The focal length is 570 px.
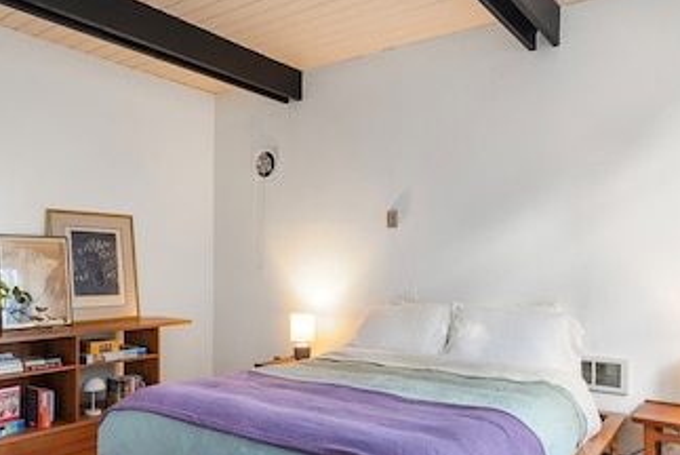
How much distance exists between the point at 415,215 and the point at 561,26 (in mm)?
1485

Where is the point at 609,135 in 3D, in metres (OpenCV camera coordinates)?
(1.56, -0.52, 3.39)

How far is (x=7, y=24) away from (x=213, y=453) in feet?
10.6

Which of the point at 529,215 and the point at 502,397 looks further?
the point at 529,215

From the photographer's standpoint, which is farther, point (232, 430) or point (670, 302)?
point (670, 302)

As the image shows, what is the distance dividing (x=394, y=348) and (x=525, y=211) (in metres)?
1.20

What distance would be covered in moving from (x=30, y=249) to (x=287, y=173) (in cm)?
199

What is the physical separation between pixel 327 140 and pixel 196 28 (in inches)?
50.1

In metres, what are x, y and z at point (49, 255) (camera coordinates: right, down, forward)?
(-1.99, 0.20, 3.90)

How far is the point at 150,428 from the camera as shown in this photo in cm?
226

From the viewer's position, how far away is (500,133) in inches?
149

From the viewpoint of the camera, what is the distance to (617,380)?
3.26 meters

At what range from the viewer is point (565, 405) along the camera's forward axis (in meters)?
2.57

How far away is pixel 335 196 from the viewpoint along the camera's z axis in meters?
4.49

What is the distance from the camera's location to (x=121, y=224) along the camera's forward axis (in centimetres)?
443

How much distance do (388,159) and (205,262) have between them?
6.50 ft

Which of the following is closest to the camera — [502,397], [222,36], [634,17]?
[502,397]

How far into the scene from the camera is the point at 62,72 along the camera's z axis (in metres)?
4.11

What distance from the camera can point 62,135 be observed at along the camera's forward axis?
4.07 m

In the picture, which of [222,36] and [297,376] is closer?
[297,376]

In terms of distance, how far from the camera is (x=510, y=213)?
3692 millimetres

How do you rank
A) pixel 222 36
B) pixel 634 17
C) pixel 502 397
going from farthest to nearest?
pixel 222 36 → pixel 634 17 → pixel 502 397

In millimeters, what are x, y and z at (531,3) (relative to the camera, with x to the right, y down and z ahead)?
(1020, -1185, 3153)
